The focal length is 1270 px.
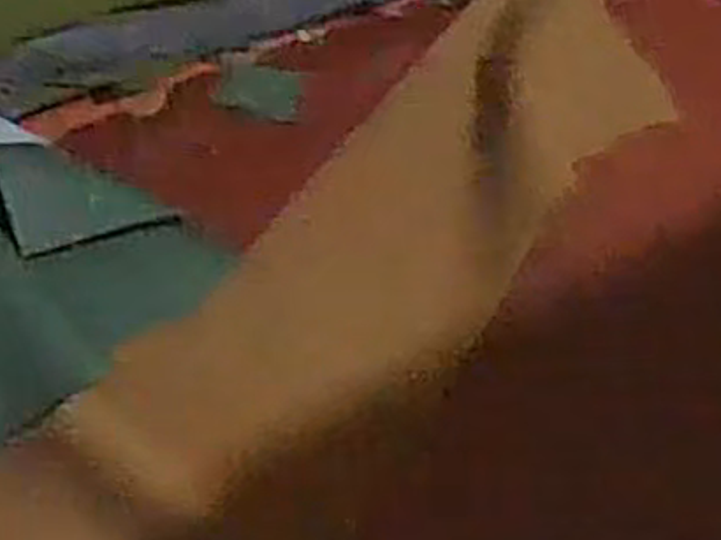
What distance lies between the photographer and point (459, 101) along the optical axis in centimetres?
86.8

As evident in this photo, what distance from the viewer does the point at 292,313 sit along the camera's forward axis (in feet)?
2.605

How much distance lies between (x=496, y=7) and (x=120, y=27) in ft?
0.865

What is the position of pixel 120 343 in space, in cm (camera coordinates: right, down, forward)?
(-14.3, 4.3, 77.4)

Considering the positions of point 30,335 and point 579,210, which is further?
point 579,210

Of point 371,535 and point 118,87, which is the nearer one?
point 371,535

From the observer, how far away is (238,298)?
0.801 meters

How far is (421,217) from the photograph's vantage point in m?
0.833

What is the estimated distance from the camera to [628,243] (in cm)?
83.4

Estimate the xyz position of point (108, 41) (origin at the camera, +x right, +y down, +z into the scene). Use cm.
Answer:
(-16.8, -15.2, 84.0)

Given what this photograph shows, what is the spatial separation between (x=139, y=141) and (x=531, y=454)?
324 mm

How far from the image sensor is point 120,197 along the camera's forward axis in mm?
816

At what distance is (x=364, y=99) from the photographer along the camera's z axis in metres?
0.873

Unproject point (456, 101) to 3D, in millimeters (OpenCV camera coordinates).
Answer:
(66, -117, 868)

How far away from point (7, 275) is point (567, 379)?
1.131 ft

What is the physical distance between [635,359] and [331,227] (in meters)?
0.213

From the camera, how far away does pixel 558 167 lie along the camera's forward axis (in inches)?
33.42

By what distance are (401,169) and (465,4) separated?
5.41 inches

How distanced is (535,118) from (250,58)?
0.659 ft

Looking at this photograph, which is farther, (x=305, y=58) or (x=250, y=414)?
(x=305, y=58)

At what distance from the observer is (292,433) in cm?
76.9
